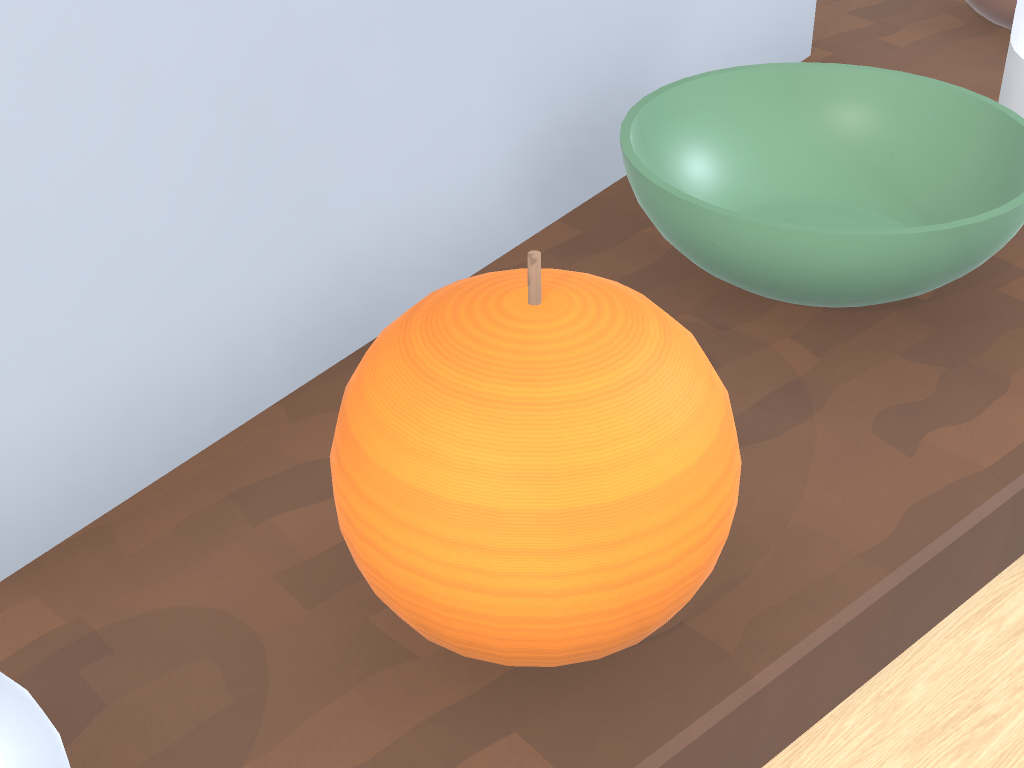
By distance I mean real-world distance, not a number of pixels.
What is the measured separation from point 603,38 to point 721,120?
48 mm

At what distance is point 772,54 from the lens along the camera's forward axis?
0.547m

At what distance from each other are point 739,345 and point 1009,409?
0.239 ft

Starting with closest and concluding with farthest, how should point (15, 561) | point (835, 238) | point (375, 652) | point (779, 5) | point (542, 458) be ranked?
point (542, 458) < point (375, 652) < point (15, 561) < point (835, 238) < point (779, 5)

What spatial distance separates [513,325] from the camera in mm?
255

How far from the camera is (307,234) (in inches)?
14.04

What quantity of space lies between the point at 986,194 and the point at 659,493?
22.4cm

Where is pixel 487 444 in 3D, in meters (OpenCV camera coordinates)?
(-0.004, 0.010, 0.243)

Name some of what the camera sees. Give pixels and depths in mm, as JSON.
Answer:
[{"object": "bowl", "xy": [827, 177], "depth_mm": 457}]

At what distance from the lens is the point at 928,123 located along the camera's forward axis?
0.446 meters

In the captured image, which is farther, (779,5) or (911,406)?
(779,5)

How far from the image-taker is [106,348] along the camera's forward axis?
31.4 cm

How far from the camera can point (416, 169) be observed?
38.5cm

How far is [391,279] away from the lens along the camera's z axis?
0.392 meters

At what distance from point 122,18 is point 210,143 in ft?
0.128

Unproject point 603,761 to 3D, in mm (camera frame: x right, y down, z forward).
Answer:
(17, 71, 265)

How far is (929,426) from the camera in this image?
355mm

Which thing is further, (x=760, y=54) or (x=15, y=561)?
(x=760, y=54)
